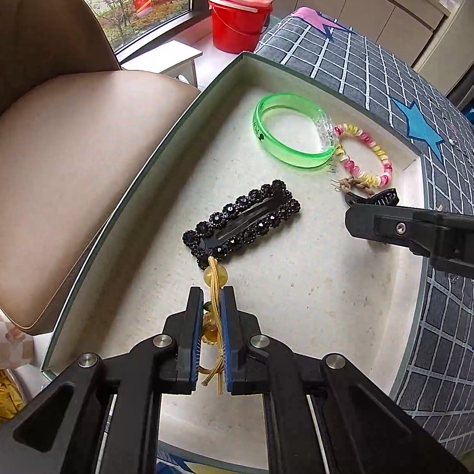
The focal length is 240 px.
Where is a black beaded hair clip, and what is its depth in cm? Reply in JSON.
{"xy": [232, 227], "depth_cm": 15.3}
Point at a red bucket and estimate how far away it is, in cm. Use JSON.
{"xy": [237, 25], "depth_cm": 87.8}
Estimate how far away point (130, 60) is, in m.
0.739
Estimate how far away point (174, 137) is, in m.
0.146
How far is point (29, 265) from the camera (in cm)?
25.5
